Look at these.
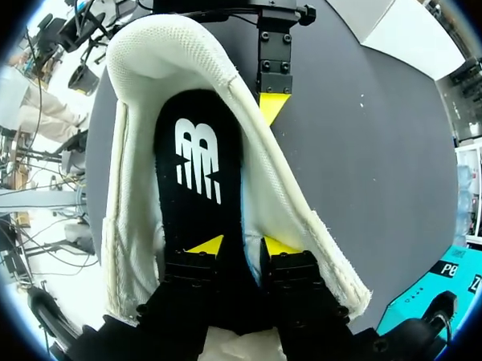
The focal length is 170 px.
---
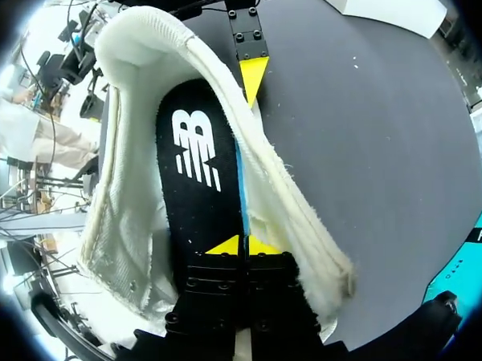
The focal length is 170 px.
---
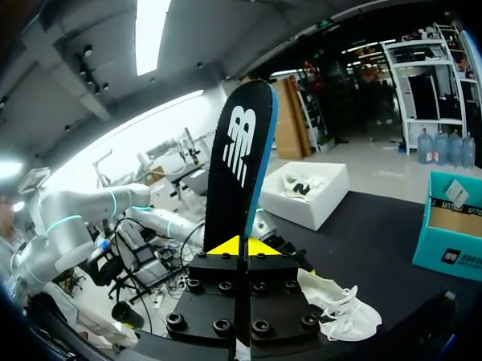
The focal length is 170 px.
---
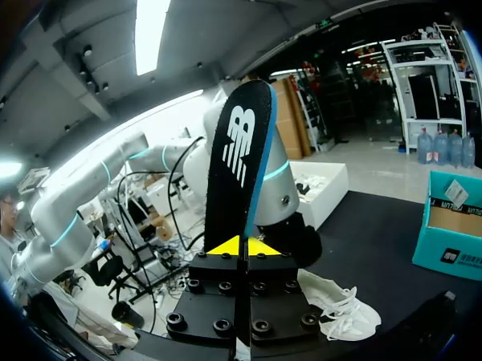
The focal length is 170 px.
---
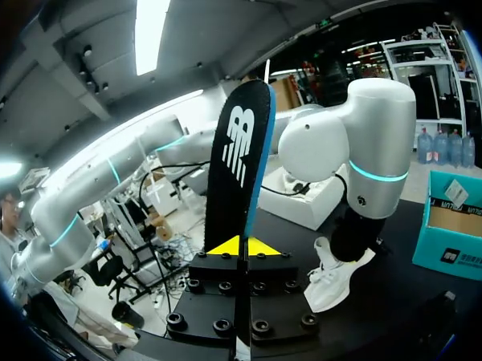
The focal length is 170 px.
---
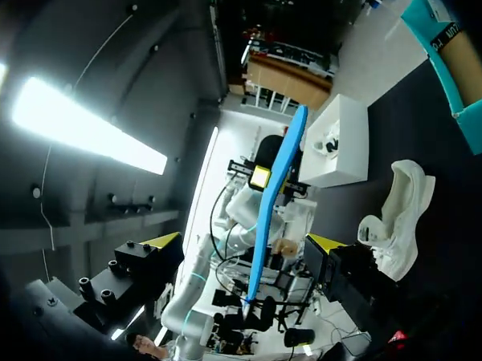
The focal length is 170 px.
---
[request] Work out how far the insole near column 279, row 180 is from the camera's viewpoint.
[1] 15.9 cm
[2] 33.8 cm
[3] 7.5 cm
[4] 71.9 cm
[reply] 1
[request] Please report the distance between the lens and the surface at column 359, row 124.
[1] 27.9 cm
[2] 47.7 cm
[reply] 2
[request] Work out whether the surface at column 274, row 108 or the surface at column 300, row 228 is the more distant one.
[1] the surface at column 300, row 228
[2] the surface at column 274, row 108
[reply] 2
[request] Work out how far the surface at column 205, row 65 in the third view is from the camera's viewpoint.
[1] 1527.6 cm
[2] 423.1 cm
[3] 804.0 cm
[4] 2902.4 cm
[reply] 2
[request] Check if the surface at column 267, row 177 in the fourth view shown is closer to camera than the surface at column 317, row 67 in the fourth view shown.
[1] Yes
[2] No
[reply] 1
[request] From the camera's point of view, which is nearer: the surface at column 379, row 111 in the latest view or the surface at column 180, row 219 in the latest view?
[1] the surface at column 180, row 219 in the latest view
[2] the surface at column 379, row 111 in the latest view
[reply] 2
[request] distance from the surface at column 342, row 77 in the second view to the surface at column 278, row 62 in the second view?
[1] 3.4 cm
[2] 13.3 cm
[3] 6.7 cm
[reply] 3
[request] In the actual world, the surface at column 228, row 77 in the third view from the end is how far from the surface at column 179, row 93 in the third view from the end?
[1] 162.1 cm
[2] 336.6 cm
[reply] 1
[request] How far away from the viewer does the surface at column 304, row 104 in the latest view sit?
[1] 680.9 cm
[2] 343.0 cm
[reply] 2
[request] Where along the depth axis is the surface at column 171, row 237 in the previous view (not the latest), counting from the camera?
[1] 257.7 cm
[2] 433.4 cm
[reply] 1
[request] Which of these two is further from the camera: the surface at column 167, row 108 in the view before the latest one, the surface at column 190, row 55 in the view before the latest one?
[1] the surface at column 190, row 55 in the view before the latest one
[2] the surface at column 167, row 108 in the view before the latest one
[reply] 2
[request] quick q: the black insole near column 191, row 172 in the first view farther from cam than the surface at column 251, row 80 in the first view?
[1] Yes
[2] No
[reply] 2
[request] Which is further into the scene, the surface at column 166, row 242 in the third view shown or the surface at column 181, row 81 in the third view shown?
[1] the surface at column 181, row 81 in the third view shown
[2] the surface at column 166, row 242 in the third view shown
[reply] 1
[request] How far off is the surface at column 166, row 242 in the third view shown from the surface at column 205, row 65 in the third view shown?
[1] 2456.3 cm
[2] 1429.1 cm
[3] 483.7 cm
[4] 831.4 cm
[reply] 3
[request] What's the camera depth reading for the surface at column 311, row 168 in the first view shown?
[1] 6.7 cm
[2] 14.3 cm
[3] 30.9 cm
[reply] 2
